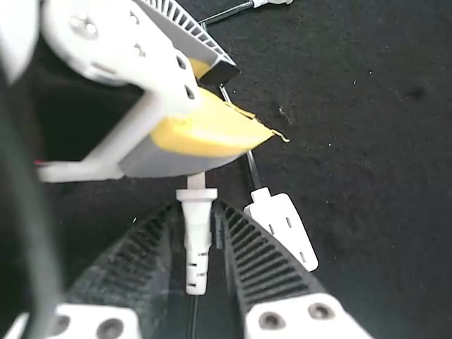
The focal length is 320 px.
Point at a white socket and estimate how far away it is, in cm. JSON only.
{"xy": [282, 227], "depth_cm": 19.1}
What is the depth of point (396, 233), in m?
0.229
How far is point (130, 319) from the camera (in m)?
0.072
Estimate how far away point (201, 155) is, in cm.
9.8
